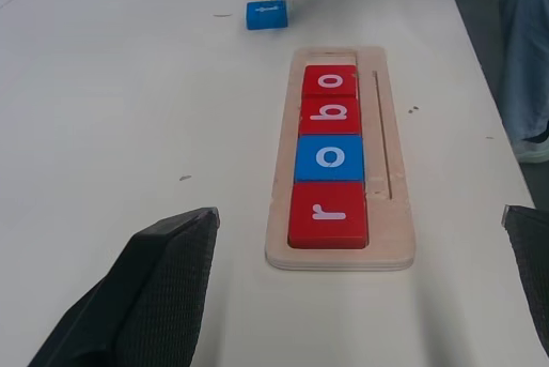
Q1. in this photo, which way does the pale wooden tray near (396, 228) have to slide to end up at the separate blue tile: right or left?
A1. left

Q2. if the fingers only open to 1.3 cm, is the separate blue tile too wide for them?
A2. yep

Q3. which direction in depth does the separate blue tile travel to get to the pale wooden tray near (396, 228): farther from the camera or closer to it?
A3. closer

